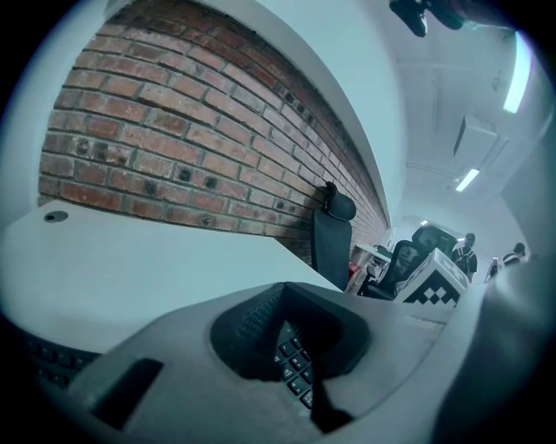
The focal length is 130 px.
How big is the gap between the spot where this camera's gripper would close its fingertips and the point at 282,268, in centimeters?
25.9

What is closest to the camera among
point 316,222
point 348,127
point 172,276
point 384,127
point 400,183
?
point 172,276

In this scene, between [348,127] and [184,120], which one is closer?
[184,120]

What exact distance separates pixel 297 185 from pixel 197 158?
407 mm

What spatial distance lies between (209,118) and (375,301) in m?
0.478

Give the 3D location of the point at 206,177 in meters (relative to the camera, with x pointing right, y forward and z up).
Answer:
(-0.217, 0.345, 0.128)

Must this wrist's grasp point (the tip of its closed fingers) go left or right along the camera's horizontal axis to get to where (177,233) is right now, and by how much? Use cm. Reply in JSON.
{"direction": "left", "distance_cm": 28.1}

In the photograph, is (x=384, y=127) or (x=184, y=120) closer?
(x=184, y=120)

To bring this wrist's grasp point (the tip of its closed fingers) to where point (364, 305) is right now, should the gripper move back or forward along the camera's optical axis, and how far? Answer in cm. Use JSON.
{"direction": "back", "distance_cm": 5.1}

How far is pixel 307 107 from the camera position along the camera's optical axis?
0.452 meters

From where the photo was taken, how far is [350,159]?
788 millimetres

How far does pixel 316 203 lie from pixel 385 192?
1043 mm

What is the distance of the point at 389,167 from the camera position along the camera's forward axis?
0.962m

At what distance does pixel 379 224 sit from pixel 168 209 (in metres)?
2.900

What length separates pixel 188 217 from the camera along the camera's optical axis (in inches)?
13.78

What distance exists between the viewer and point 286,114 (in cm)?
41.5

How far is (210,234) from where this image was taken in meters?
0.377

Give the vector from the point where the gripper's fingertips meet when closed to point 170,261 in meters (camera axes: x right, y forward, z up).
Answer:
(-0.217, 0.092, -0.024)

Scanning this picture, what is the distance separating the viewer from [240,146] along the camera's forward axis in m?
0.372

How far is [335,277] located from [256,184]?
0.572 m

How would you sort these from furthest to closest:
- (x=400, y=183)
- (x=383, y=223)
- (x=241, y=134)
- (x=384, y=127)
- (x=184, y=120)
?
1. (x=383, y=223)
2. (x=400, y=183)
3. (x=384, y=127)
4. (x=241, y=134)
5. (x=184, y=120)

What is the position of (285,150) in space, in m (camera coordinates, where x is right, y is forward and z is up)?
(0.020, 0.474, 0.275)

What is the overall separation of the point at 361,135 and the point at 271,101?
0.517 meters

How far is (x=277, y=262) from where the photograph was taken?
38.0 centimetres

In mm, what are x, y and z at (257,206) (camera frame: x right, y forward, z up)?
(-86, 489, 53)

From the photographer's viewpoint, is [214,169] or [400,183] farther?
[400,183]

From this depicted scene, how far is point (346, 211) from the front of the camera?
68.3 centimetres
